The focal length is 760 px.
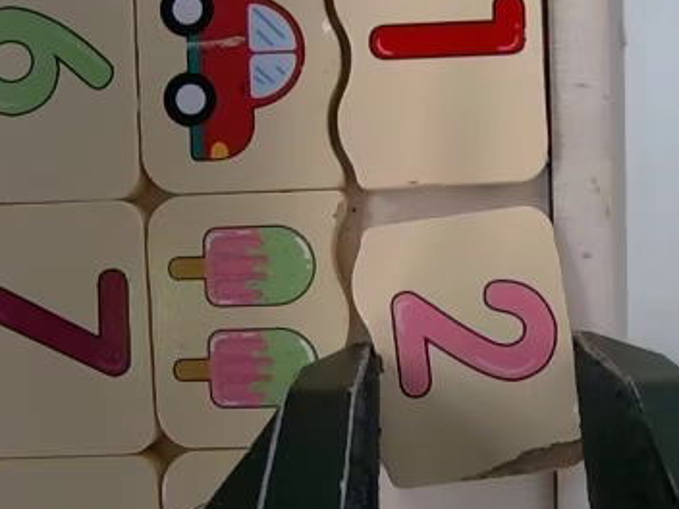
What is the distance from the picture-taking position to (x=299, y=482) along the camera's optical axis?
0.069 meters

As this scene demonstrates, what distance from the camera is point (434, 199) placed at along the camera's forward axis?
103 millimetres

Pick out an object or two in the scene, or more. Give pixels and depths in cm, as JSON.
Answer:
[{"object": "ice-lolly picture tile", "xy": [240, 315], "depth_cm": 10.5}]

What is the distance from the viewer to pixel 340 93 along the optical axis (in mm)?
105

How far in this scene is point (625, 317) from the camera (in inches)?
4.00

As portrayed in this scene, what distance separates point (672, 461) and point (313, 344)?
0.051 metres

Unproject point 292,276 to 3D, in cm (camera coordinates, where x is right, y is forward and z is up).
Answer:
(-0.6, 10.4, -0.3)

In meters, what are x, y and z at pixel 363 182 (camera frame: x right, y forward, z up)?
(0.003, 0.103, 0.010)

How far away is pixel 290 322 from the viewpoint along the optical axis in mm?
104

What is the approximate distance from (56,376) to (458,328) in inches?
2.23

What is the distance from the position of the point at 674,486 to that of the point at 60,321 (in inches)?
3.23

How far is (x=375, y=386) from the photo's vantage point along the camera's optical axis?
9.3 centimetres

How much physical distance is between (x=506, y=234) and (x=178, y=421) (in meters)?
0.052

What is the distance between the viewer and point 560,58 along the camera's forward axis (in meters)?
0.103

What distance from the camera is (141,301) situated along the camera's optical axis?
4.18 inches
